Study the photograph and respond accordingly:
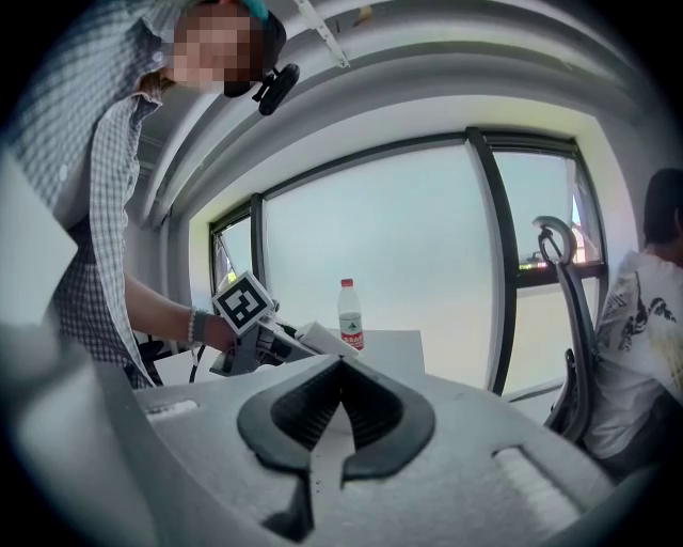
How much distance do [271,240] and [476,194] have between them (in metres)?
1.481

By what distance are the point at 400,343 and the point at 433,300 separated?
494 millimetres

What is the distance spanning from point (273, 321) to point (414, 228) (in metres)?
0.888

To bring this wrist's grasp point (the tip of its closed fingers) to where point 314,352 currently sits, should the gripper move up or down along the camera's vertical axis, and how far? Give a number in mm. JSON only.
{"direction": "down", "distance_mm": 70}

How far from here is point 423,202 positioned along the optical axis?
84.7 centimetres

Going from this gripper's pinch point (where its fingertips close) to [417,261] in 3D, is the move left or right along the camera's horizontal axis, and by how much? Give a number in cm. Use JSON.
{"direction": "right", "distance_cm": 43.2}

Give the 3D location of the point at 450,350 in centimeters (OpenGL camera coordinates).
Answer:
(64.3, -47.0, -80.9)

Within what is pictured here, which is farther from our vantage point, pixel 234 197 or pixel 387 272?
pixel 234 197

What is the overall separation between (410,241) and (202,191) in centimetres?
192.8

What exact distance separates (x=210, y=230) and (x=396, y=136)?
6.737ft

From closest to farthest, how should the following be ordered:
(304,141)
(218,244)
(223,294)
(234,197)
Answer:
(223,294) → (304,141) → (234,197) → (218,244)

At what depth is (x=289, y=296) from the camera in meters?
1.213

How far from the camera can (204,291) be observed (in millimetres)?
1453

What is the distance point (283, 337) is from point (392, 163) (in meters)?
1.118

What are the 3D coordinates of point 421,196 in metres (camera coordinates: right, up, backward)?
(0.457, 0.453, -0.850)

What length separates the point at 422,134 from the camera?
0.726 meters

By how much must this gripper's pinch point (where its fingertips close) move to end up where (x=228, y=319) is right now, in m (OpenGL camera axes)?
(-0.146, -0.010, -0.078)

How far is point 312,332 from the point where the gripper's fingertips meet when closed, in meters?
0.154

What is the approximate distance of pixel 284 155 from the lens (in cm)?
83.7

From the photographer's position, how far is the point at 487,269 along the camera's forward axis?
0.721 m

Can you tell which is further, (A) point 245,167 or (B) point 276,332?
(A) point 245,167

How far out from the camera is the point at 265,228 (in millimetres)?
1268

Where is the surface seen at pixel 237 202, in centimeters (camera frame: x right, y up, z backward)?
(-98.6, 65.2, -127.4)

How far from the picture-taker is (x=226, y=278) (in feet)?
5.081

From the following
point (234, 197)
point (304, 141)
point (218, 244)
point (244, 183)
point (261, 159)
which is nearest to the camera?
point (304, 141)

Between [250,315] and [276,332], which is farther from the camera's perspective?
[276,332]

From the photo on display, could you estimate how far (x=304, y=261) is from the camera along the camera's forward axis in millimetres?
1148
